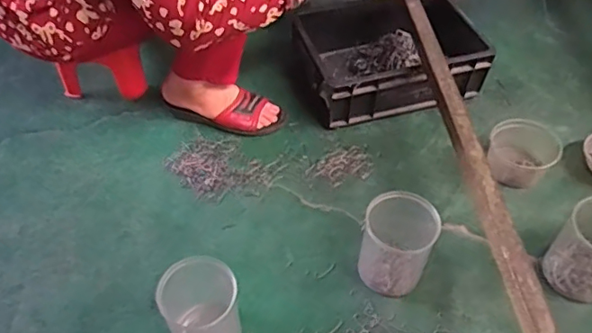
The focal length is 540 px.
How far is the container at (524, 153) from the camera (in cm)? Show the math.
Edges: (486, 153), (562, 153)
Actual size ≈ 13.6 cm
Apparent size = 562 - 486 = 76 px
Depth = focal length · actual size / apparent size = 540 · 13.6 / 76 = 96.6 cm
